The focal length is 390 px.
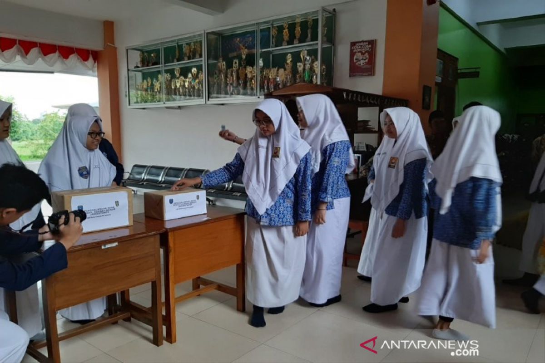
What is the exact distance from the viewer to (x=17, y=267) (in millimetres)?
1525

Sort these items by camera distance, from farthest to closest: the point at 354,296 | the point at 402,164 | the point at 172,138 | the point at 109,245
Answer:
the point at 172,138, the point at 354,296, the point at 402,164, the point at 109,245

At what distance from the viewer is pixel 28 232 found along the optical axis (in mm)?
1943

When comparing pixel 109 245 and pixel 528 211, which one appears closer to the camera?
pixel 109 245

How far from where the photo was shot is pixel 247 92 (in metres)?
5.26

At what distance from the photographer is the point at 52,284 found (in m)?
1.80

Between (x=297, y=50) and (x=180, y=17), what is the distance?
89.9 inches

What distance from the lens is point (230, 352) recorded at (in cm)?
222

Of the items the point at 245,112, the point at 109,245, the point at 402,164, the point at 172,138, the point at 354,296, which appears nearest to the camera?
the point at 109,245

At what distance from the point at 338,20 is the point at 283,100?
128 centimetres

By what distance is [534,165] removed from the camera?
3303 mm

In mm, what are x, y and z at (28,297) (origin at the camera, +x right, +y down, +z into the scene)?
(-1338, 637, 2150)

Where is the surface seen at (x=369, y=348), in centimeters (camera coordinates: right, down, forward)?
(57, 97, 228)

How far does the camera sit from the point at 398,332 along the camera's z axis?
8.06ft

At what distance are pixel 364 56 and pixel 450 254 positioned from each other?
2.82 meters

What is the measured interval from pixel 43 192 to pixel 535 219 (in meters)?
3.36

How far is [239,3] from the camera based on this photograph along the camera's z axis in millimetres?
5375

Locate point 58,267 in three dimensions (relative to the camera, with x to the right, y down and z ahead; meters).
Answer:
(-0.89, 0.36, 1.63)

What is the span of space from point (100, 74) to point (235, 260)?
599 centimetres

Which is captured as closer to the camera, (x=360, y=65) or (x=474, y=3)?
(x=360, y=65)

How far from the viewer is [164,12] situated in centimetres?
624

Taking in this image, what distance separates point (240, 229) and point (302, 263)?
477 mm
